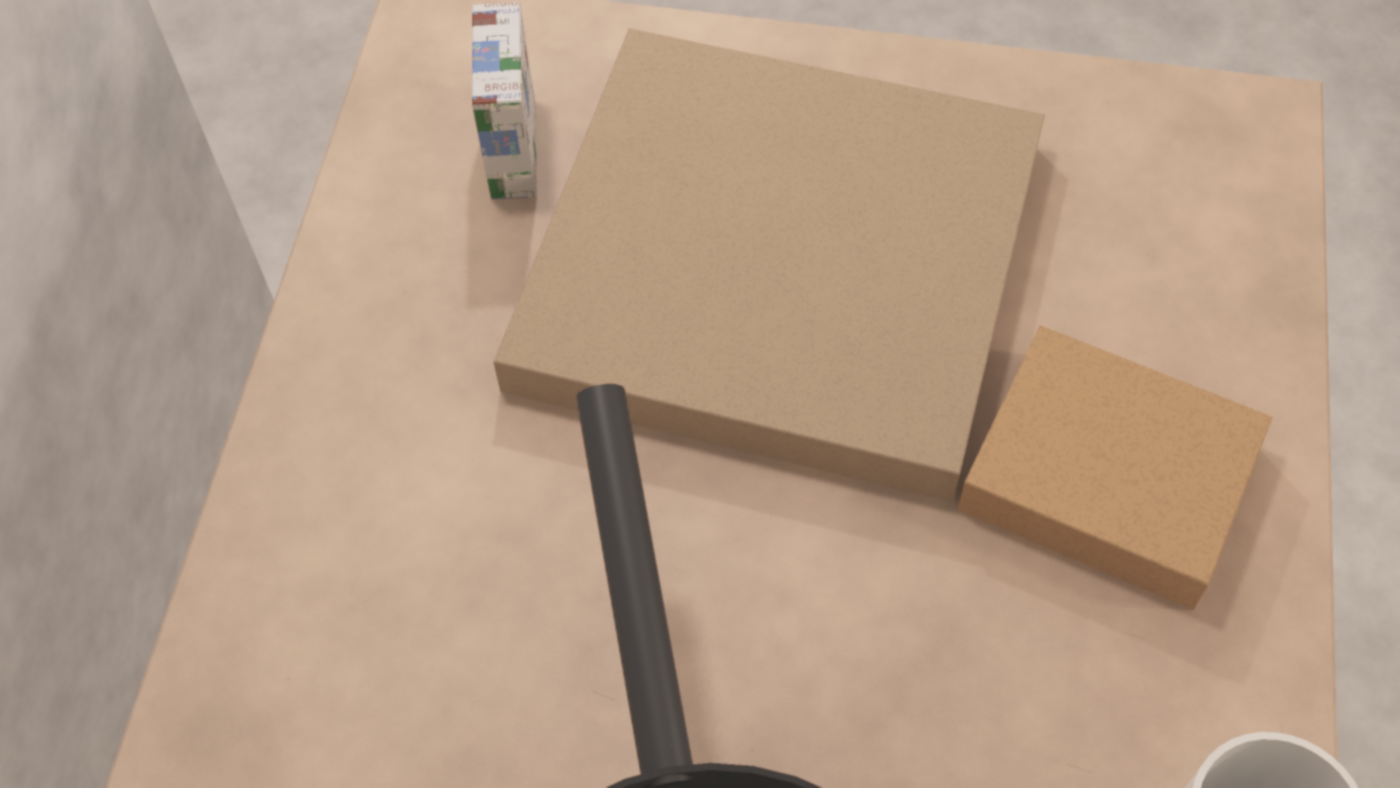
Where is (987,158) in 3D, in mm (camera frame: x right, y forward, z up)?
(158, 945, 130)

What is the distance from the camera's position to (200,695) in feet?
2.72

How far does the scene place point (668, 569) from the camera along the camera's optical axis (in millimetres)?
858

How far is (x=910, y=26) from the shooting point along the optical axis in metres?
2.01

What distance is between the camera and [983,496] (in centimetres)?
84.7

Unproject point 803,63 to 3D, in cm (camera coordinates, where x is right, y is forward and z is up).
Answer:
(6.2, 102.2, 19.7)

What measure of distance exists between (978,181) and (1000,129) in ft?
0.13

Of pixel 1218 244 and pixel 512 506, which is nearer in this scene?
pixel 512 506

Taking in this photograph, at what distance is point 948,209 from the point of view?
0.93 metres

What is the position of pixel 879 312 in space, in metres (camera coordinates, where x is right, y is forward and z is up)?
(0.094, 0.895, 0.042)

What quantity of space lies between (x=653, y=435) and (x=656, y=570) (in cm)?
18.1

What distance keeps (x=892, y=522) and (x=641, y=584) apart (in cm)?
19.8

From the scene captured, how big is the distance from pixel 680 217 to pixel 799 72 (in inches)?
4.78

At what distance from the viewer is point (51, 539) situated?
3.625 feet

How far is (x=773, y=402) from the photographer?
2.850 ft

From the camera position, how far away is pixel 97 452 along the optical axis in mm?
1155

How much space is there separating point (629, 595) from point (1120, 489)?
0.888 feet

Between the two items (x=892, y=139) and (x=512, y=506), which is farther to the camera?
(x=892, y=139)

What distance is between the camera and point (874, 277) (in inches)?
35.67

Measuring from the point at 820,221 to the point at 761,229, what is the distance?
0.106 ft
